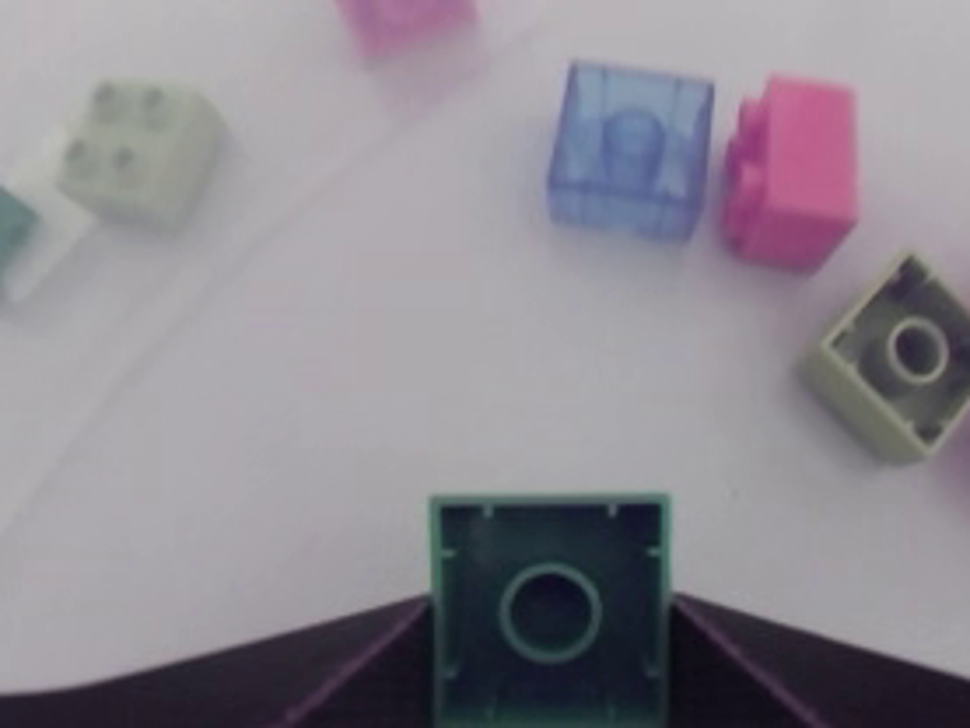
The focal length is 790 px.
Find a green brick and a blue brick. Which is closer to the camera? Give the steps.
Green brick: at (548, 561), depth ≈ 10.4 cm
Blue brick: at (639, 113), depth ≈ 15.6 cm
Comparison: 10.4 < 15.6
Closer: green brick
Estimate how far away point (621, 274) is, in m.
0.172
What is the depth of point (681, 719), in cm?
9.3
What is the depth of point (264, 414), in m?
0.170
